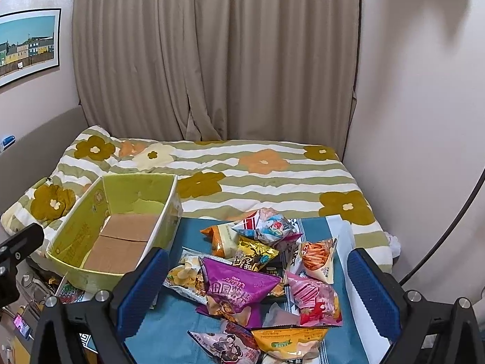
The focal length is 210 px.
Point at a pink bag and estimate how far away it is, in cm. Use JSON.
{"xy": [312, 300], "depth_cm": 30.5}
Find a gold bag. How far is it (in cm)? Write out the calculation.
Location: (256, 253)
Opposite edges: (237, 251), (270, 261)
Size in the image = √((270 − 237)² + (261 − 251)²) = 34 px
True size ≈ 6.6 cm
Depth = focal length × true size ÷ size in the image = 210 × 6.6 ÷ 34 = 40.8 cm
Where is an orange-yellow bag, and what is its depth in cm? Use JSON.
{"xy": [289, 340], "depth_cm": 24.4}
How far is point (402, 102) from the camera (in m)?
0.761
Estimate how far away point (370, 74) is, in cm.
99.4
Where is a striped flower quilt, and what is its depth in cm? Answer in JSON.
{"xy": [256, 177], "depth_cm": 102.9}
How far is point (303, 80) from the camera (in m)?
1.284
